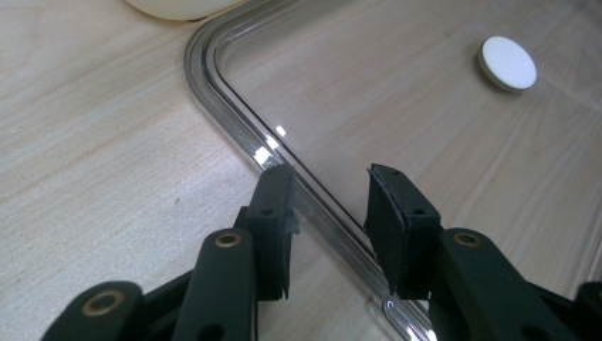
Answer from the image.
[request] Which of point (x=359, y=179) and point (x=460, y=22) is at the greater distance from the camera?
A. point (x=460, y=22) B. point (x=359, y=179)
[reply] A
[request] Depth-wise, point (x=223, y=70) or point (x=402, y=19): which comes first?
A. point (x=402, y=19) B. point (x=223, y=70)
[reply] B
[request] Which is nearest the camera out of point (x=359, y=135) and point (x=37, y=125)?
A. point (x=37, y=125) B. point (x=359, y=135)
[reply] A
[request] Estimate depth: point (x=430, y=114).
A. 7 centimeters B. 15 centimeters
[reply] B
[request] In the actual world, point (x=430, y=114) is how far from point (x=460, y=22)?
A. 8 centimeters B. 14 centimeters
[reply] A
[request] Distance from point (x=37, y=125) to point (x=359, y=135)?
A. 12 centimeters B. 50 centimeters C. 25 centimeters
[reply] A
